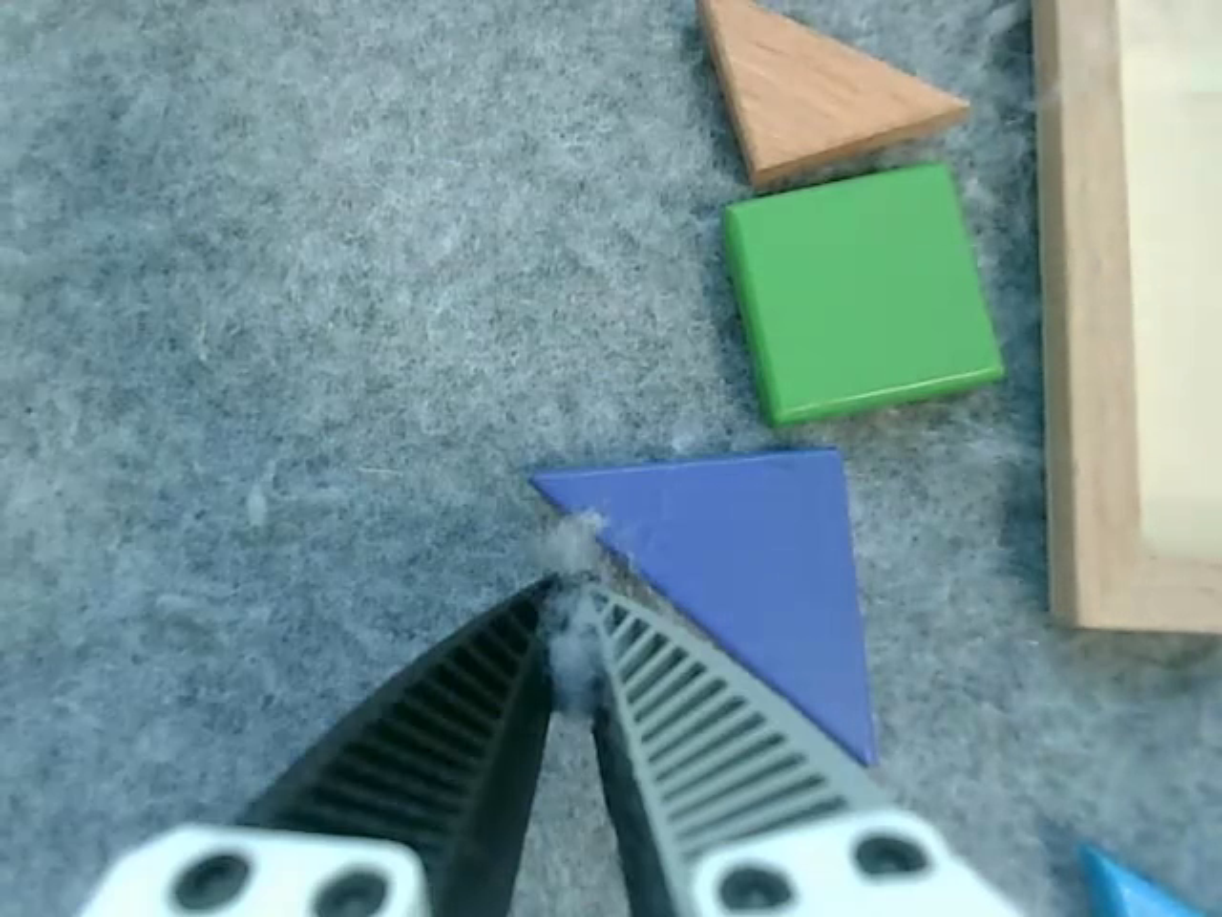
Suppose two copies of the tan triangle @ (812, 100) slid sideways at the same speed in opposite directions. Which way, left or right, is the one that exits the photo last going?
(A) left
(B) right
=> (A) left
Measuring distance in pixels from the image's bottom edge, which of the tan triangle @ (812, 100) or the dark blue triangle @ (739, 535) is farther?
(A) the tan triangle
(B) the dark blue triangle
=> (A) the tan triangle
